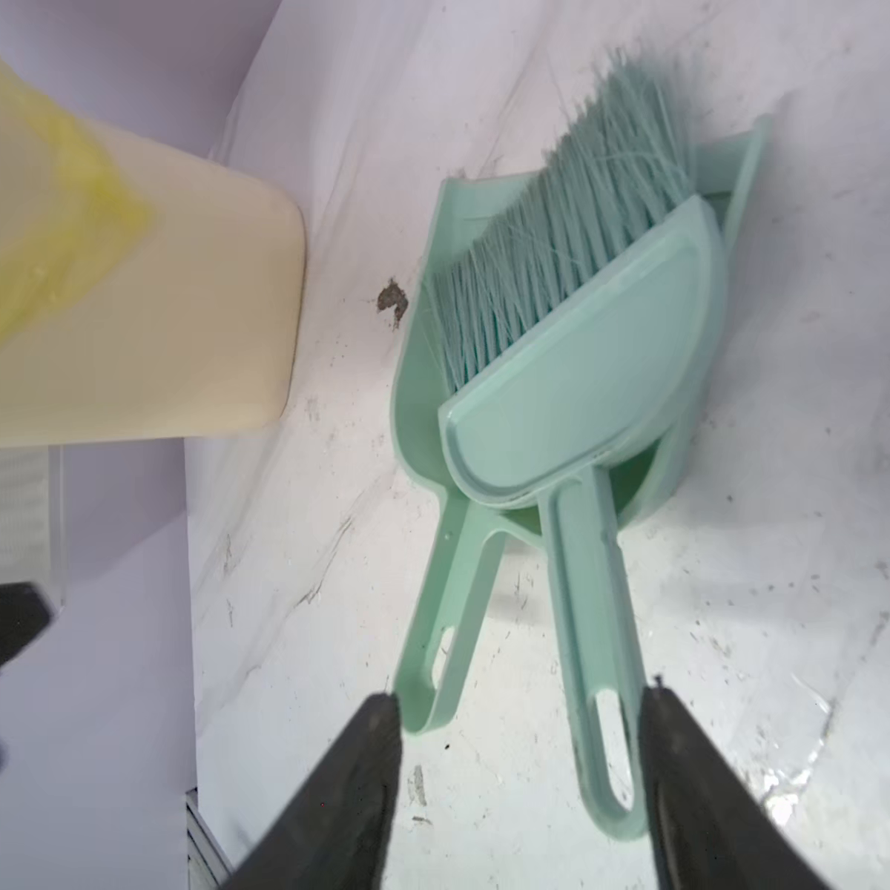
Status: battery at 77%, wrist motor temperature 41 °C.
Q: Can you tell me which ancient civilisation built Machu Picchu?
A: The Inca
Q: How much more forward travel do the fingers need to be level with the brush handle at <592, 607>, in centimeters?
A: Around 3.3 centimeters
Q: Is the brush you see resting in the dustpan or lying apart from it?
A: The brush is resting in the dustpan.
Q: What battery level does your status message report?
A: 77%
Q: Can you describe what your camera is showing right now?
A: A pale green hand brush and dustpan lie on a white, marble-patterned surface with some dirt on it, next to a cream-coloured object with a yellow patch, and two dark gripper fingers are at the bottom.
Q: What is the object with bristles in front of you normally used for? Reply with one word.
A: Sweeping
